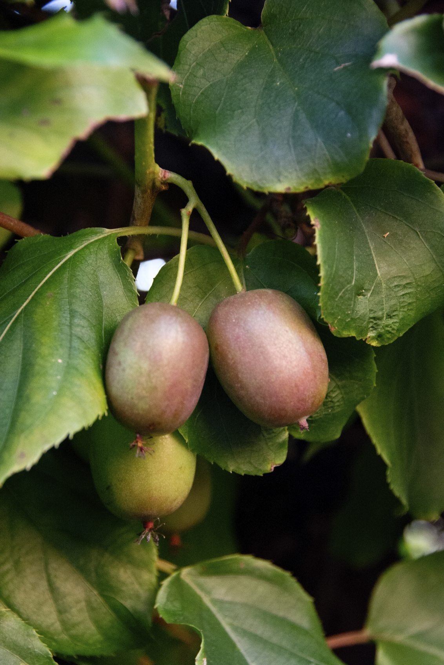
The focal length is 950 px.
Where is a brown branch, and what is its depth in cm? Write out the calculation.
Location: (401, 130)
Opposite edges: (388, 78), (421, 170)
Apparent size = √((421 − 388)² + (170 − 78)²) = 98 px
Actual size ≈ 2.3 cm
Distance from the camera = focal length × actual size / apparent size = 950 × 2.3 / 98 = 22.3 cm
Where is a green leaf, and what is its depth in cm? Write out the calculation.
Location: (200, 300)
Opposite edges: (228, 469), (254, 248)
Apparent size = √((254 − 228)² + (469 − 248)²) = 223 px
Actual size ≈ 4.7 cm
Distance from the camera = focal length × actual size / apparent size = 950 × 4.7 / 223 = 20.0 cm
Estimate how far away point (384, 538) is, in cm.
32.2
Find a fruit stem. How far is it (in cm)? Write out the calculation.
Location: (206, 218)
Opposite edges: (166, 170), (244, 290)
Apparent size = √((244 − 166)² + (290 − 170)²) = 143 px
Actual size ≈ 3.0 cm
Distance from the camera = focal length × actual size / apparent size = 950 × 3.0 / 143 = 19.9 cm
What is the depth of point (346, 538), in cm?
32.2
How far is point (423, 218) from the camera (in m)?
0.20
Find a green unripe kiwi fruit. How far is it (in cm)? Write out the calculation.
Location: (269, 356)
Opposite edges: (235, 295), (305, 427)
Apparent size = √((305 − 235)² + (427 − 295)²) = 149 px
Actual size ≈ 2.8 cm
Distance from the camera = focal length × actual size / apparent size = 950 × 2.8 / 149 = 17.9 cm
